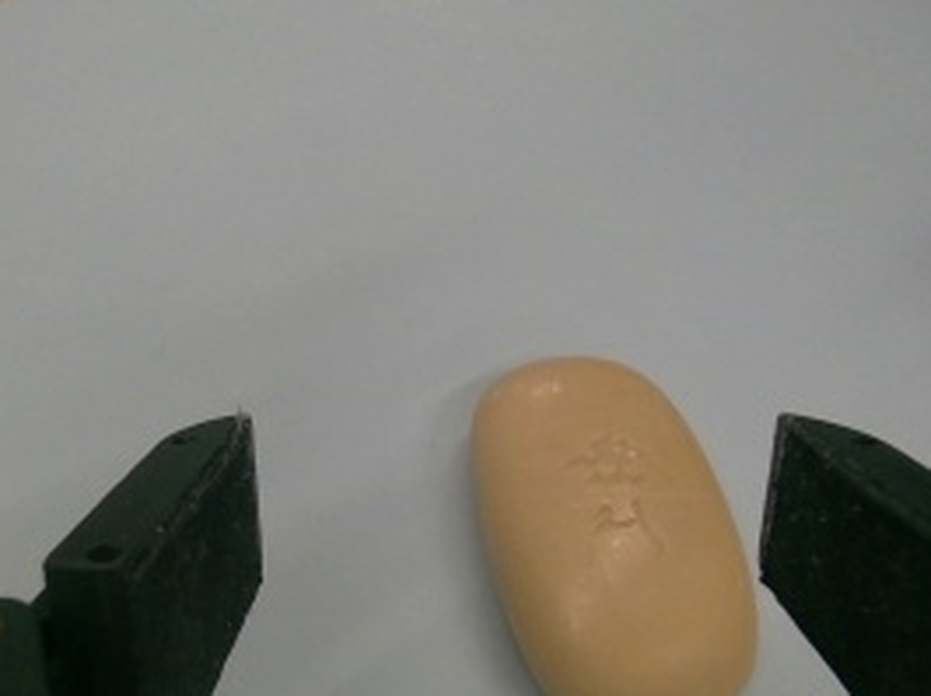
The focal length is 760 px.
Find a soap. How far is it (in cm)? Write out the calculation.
Position in the image: (610, 536)
Opposite edges: (496, 577), (730, 507)
Apparent size = √((730 − 496)² + (577 − 507)²) = 244 px
Real size ≈ 5.7 cm
Depth = focal length × real size ÷ apparent size = 760 × 5.7 ÷ 244 = 17.8 cm
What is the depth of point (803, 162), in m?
0.284
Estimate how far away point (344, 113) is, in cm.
27.8
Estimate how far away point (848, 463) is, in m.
0.085
